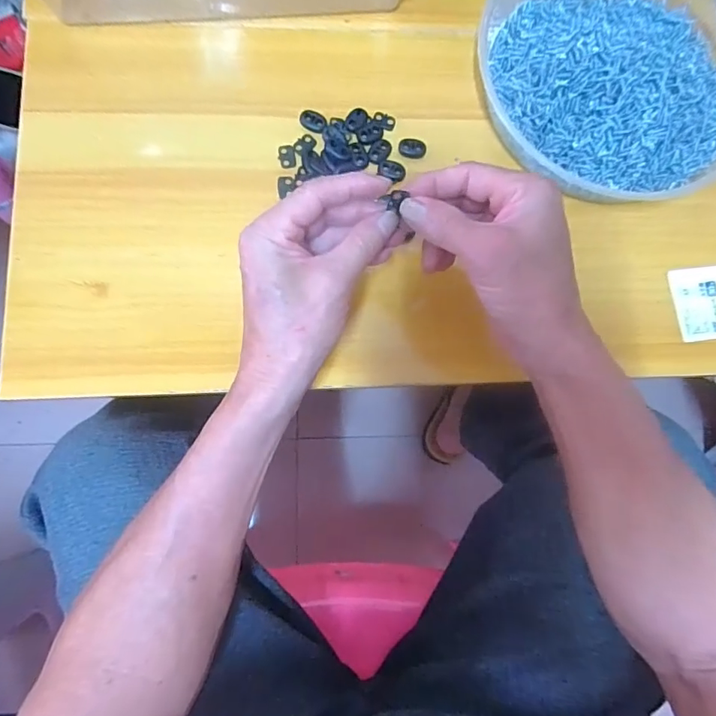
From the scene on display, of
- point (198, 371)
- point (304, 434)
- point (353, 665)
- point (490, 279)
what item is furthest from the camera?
point (304, 434)

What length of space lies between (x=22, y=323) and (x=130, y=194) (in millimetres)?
119

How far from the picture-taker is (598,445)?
28.8 centimetres

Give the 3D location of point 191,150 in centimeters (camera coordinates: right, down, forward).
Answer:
(-12.8, -16.0, 36.5)

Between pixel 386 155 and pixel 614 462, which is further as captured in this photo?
pixel 386 155

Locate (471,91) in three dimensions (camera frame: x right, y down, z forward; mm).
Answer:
(94, -220, 392)

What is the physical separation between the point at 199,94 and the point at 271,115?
59 millimetres

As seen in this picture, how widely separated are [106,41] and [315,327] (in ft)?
1.01

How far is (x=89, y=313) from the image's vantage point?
33.6 cm

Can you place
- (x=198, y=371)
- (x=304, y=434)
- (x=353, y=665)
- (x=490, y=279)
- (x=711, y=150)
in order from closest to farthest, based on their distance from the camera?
(x=490, y=279)
(x=198, y=371)
(x=711, y=150)
(x=353, y=665)
(x=304, y=434)

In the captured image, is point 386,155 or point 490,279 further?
point 386,155

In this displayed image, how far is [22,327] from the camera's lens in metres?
0.33

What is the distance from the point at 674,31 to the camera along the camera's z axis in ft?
1.31

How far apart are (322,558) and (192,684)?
549 millimetres

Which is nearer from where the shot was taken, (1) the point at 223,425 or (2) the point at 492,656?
(1) the point at 223,425

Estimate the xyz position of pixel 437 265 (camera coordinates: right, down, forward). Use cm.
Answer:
(5.1, -5.9, 30.4)

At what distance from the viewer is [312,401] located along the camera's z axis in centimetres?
83.0

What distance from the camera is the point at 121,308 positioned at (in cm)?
34.0

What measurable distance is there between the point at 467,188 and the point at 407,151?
0.12m

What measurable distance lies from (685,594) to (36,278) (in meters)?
0.46

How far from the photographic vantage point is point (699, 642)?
0.912 ft

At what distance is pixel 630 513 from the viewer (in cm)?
28.7

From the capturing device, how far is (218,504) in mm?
270
